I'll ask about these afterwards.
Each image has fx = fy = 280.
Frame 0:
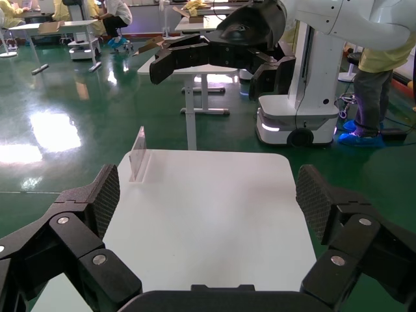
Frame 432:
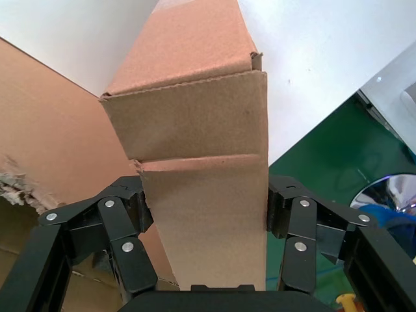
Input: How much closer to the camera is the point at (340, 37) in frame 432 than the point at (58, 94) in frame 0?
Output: 3.19 m
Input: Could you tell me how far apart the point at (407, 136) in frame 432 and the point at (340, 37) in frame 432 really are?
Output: 0.69 m
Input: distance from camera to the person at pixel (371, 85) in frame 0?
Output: 2.16 m
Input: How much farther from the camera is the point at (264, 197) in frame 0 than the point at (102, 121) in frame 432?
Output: 0.51 m
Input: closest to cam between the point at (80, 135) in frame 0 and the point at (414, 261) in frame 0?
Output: the point at (414, 261) in frame 0
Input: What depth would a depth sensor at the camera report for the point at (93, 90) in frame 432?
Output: 0.36 m
